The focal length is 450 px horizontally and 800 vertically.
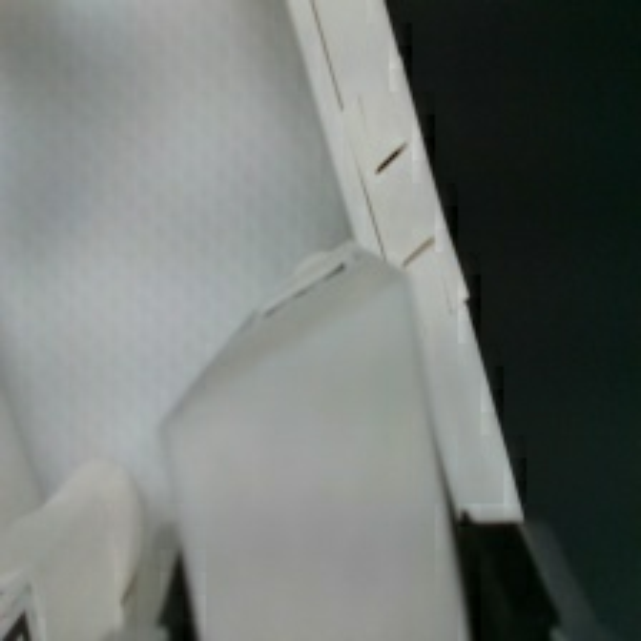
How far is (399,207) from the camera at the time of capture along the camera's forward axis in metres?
0.146

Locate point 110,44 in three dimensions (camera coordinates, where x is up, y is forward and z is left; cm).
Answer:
(5.8, 17.2, 8.1)

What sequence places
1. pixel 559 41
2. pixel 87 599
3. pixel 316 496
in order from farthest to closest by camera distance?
1. pixel 559 41
2. pixel 87 599
3. pixel 316 496

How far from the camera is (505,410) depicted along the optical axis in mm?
178

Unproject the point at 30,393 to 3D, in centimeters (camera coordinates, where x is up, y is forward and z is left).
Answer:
(-1.8, 18.4, 11.9)

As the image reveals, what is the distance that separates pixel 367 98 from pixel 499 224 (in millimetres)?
63

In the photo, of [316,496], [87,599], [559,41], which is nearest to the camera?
[316,496]

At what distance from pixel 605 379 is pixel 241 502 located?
0.157 metres

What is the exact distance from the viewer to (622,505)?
180mm

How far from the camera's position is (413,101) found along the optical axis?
0.170 m

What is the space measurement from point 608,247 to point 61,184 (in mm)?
211

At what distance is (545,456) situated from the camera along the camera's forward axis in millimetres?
179

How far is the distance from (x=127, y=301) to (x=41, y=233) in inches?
1.46

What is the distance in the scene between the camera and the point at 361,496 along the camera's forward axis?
0.078 m

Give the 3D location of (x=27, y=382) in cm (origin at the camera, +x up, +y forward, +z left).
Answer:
(-1.5, 18.3, 12.1)

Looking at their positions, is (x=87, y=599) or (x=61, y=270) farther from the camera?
(x=61, y=270)

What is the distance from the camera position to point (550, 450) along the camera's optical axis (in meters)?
0.179

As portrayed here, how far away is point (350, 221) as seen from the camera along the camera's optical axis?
0.488 feet

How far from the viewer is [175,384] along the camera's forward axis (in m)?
0.181

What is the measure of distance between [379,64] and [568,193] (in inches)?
3.22

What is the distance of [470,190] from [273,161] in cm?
7.5

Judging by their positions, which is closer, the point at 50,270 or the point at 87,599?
the point at 87,599
